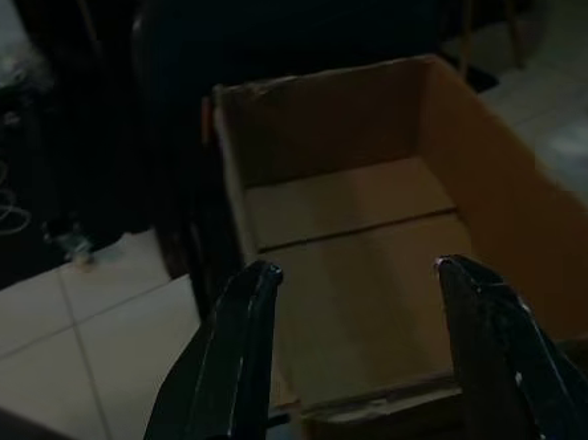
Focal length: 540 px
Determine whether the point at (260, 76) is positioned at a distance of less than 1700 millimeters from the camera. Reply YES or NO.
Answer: YES
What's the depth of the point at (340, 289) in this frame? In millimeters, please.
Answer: approximately 658 millimeters
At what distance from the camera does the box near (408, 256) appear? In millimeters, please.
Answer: approximately 689 millimeters
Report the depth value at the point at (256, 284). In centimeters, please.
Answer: approximately 10 centimeters
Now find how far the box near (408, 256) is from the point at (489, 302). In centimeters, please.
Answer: approximately 61 centimeters
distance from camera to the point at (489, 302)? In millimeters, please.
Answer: approximately 87 millimeters
